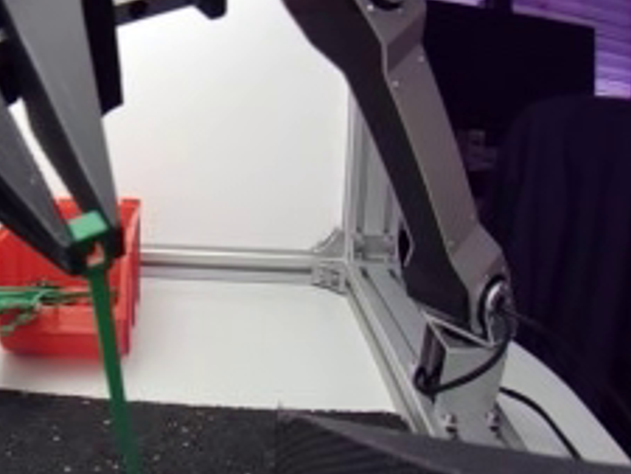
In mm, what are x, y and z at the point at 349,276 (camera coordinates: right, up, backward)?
(46, -51, -849)

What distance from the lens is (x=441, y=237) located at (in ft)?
1.551

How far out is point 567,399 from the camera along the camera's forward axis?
2.086ft

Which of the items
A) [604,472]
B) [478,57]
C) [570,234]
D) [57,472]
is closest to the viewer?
[604,472]

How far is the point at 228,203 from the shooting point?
0.893 meters

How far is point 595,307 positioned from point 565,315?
0.268ft

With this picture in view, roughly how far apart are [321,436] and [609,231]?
46.45 inches

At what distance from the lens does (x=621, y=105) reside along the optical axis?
1.092m

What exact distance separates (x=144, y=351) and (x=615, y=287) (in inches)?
36.72

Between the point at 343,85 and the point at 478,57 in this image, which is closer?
the point at 343,85

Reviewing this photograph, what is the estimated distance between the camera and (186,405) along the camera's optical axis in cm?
52.9

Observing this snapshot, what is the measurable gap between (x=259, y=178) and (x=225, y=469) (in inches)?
20.11

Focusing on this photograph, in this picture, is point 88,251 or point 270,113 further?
point 270,113

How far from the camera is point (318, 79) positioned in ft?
2.843

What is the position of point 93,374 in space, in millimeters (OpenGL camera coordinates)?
(-210, -134, -576)

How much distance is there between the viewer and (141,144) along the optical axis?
2.789 ft

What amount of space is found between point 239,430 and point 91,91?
16.28 inches

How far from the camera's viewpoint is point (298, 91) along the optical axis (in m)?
0.866

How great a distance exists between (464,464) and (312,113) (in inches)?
32.68

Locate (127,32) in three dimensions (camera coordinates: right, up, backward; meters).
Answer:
(-0.241, 0.281, -0.805)

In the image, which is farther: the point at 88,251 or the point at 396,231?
the point at 396,231

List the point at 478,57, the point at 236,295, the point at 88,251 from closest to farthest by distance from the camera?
the point at 88,251, the point at 236,295, the point at 478,57

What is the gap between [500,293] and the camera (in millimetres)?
505
